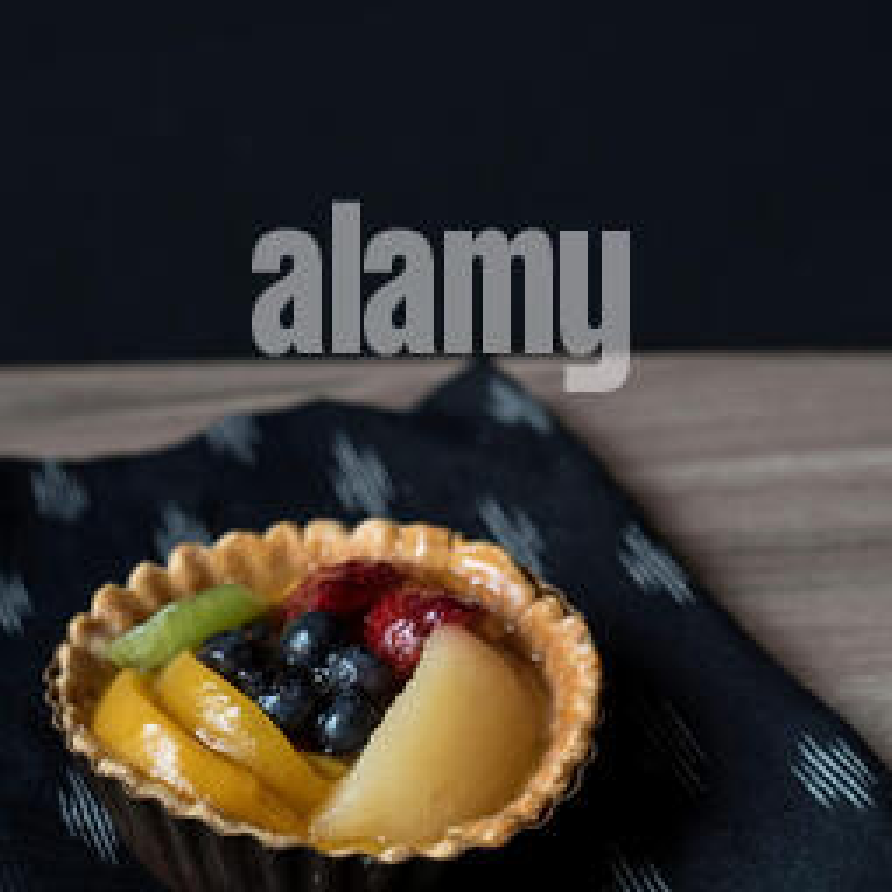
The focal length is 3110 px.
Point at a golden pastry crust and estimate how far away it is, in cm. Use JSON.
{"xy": [271, 582], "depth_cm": 64.0}
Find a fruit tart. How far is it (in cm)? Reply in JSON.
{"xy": [323, 715], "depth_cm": 57.9}
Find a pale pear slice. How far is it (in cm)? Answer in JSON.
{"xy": [439, 750], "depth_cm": 57.0}
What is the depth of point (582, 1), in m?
0.768
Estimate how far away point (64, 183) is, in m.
0.781
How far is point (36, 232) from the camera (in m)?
0.788
